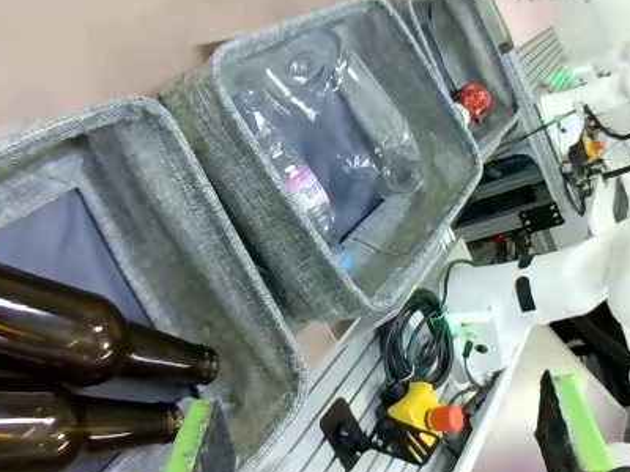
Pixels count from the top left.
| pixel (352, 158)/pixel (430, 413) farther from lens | Pixel (430, 413) |
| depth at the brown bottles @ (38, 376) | 27.5 cm |
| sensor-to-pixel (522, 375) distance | 98.1 cm |
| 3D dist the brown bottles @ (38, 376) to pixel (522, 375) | 90.0 cm |
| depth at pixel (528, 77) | 178.0 cm |
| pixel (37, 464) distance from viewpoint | 24.1 cm |
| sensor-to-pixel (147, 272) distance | 38.0 cm |
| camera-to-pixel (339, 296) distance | 39.8 cm |
